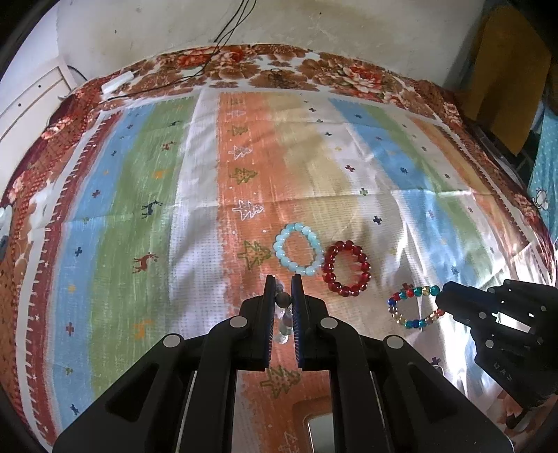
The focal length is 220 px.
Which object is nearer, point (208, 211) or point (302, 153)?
point (208, 211)

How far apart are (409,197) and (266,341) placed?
0.380 meters

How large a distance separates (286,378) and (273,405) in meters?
0.033

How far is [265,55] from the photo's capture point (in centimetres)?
62.6

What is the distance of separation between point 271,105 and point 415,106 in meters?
0.697

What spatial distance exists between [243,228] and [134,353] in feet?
0.682

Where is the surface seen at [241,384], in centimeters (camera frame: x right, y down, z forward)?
(-4.1, 15.3, 16.9)

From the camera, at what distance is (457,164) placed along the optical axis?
504 millimetres

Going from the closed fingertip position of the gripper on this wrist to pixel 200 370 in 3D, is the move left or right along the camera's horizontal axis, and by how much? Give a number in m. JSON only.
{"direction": "left", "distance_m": 0.025}

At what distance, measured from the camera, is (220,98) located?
0.465 meters

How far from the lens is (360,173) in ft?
1.191

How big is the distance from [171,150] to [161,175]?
6.7 cm

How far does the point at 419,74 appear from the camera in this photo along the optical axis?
2.430 feet

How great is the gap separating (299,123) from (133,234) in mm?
389

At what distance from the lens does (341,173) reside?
1.158ft

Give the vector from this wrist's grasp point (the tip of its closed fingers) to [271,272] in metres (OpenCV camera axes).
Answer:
(-0.013, 0.015, 0.114)

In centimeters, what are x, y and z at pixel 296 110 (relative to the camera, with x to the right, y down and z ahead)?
(3.4, -29.3, 46.6)

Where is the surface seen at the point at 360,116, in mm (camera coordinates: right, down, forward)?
(221, -322, 517)

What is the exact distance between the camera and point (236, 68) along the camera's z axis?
0.581 m

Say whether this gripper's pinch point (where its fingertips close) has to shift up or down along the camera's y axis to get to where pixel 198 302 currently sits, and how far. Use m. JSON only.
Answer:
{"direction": "down", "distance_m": 0.043}

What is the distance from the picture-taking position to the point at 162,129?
37.3cm

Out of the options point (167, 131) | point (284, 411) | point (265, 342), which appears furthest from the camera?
point (167, 131)

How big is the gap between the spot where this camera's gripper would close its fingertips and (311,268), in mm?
128

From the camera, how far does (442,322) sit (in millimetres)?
217

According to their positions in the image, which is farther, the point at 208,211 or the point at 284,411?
the point at 208,211

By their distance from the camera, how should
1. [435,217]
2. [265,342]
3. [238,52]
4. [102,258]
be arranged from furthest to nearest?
[238,52]
[435,217]
[102,258]
[265,342]
